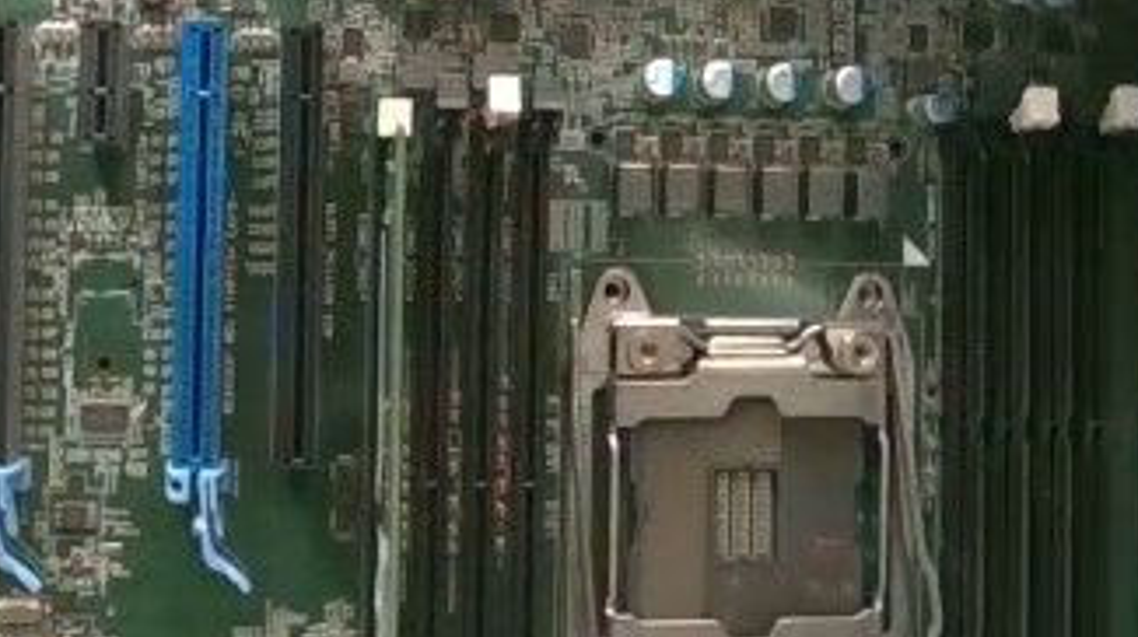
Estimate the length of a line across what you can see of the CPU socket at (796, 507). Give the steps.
True span ~ 7.7 cm
Endpoints: (568, 511), (922, 506)
Apparent span = sqrt((922 - 568)**2 + (511 - 506)**2) = 354 px
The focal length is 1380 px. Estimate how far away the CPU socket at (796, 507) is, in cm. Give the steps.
Distance = focal length * true span / apparent span = 1380 * 7.7 / 354 = 30.0 cm
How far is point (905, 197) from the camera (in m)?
0.300
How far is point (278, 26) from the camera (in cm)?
29.0
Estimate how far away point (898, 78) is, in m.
0.301
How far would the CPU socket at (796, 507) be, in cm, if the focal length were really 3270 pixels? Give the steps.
Distance = focal length * true span / apparent span = 3270 * 7.7 / 354 = 71.1 cm
